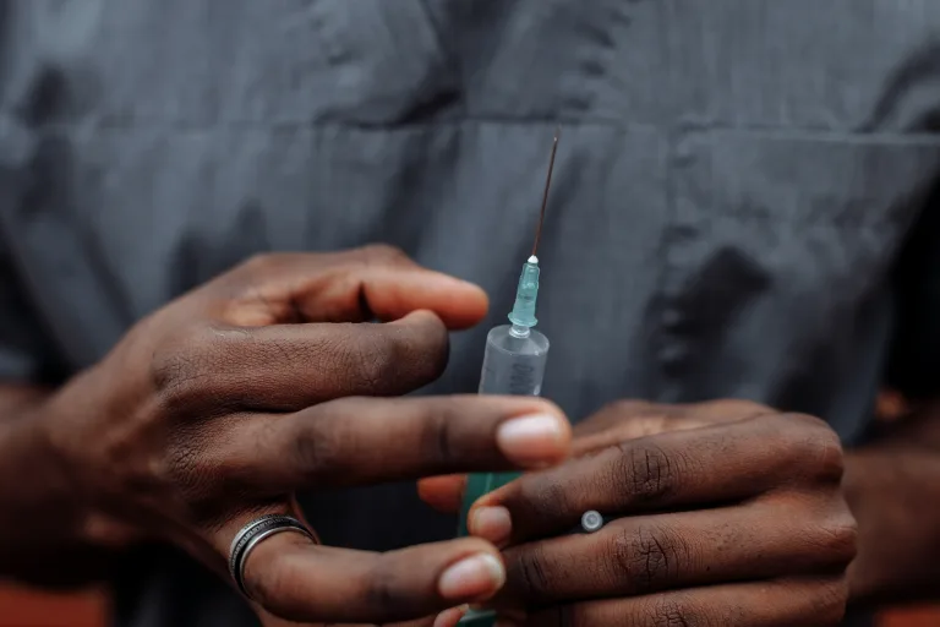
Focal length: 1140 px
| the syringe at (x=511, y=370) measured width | 1.6 cm. |
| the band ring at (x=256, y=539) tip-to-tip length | 2.0 cm. |
